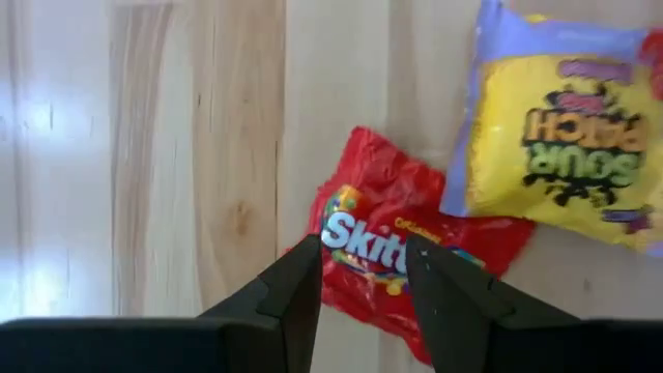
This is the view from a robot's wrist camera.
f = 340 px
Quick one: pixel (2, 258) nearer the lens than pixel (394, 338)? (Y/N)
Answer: N
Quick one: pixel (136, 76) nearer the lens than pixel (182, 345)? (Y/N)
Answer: N
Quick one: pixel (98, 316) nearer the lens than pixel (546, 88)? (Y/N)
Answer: N
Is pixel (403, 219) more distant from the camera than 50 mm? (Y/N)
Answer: Y
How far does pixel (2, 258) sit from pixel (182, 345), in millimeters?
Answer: 210 mm
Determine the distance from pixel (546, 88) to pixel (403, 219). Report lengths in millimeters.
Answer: 64 mm
